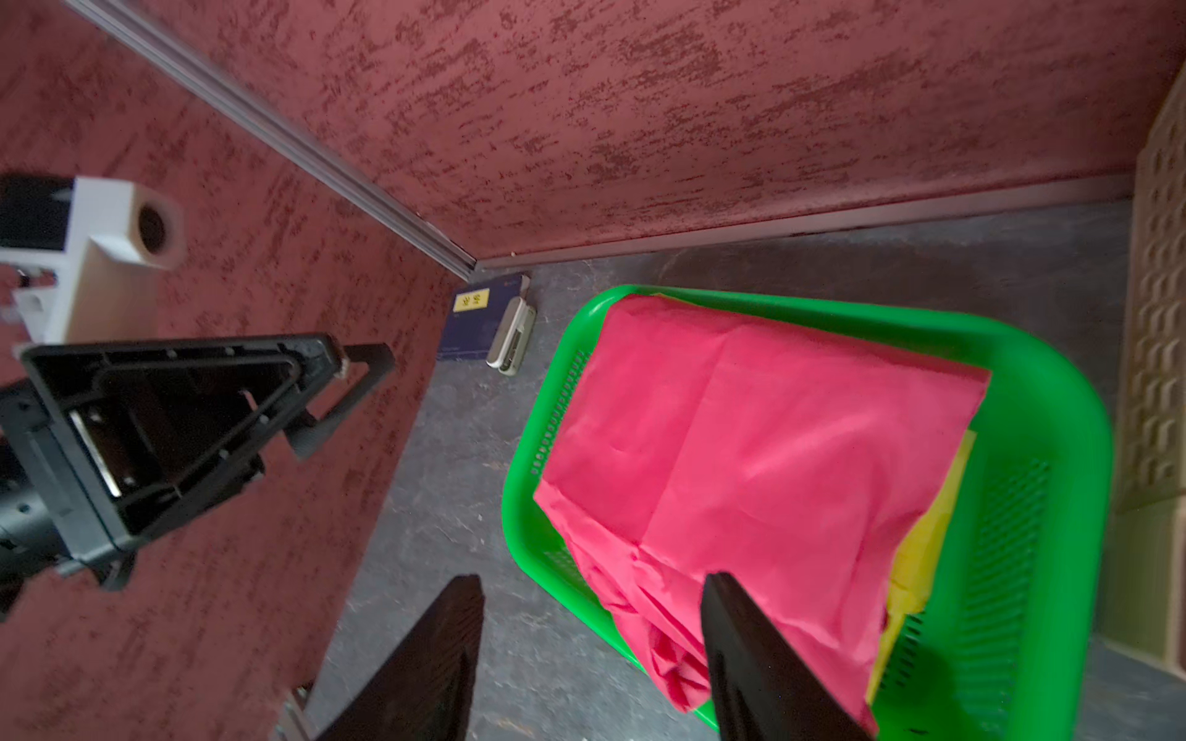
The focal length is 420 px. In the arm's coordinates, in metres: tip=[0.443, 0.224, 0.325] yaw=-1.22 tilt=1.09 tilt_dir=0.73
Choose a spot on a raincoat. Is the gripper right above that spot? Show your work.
Raincoat: pixel (755, 461)
Where the gripper would land: (777, 611)
Gap right in the image ≈ 0.001 m
Gap up in the image ≈ 0.075 m
Image right, in the arm's axes = (cos(yaw), sin(yaw)) = (cos(-1.22), sin(-1.22)) = (0.344, -0.939)
Image up, in the arm's axes = (-sin(yaw), cos(yaw)) = (0.939, 0.344)
Move = gap right * image right + gap up * image up = 0.001 * (0.344, -0.939) + 0.075 * (0.939, 0.344) = (0.071, 0.025) m
Goal = tip + move = (0.443, 0.224) + (0.071, 0.025) = (0.514, 0.249) m
Length of the move = sqrt(0.071^2 + 0.025^2) = 0.075 m
Lined up (within 0.02 m)? 0.075 >= 0.02, so no
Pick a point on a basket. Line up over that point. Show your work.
Basket: pixel (1040, 480)
Where the gripper would land: (777, 611)
Gap right in the image ≈ 0.129 m
Gap up in the image ≈ 0.057 m
Image right, in the arm's axes = (cos(yaw), sin(yaw)) = (cos(-1.22), sin(-1.22)) = (0.344, -0.939)
Image up, in the arm's axes = (-sin(yaw), cos(yaw)) = (0.939, 0.344)
Move = gap right * image right + gap up * image up = 0.129 * (0.344, -0.939) + 0.057 * (0.939, 0.344) = (0.098, -0.102) m
Goal = tip + move = (0.443, 0.224) + (0.098, -0.102) = (0.541, 0.122) m
Length of the move = sqrt(0.098^2 + (-0.102)^2) = 0.141 m
Lined up to begin with (within 0.02 m)? 0.141 >= 0.02, so no
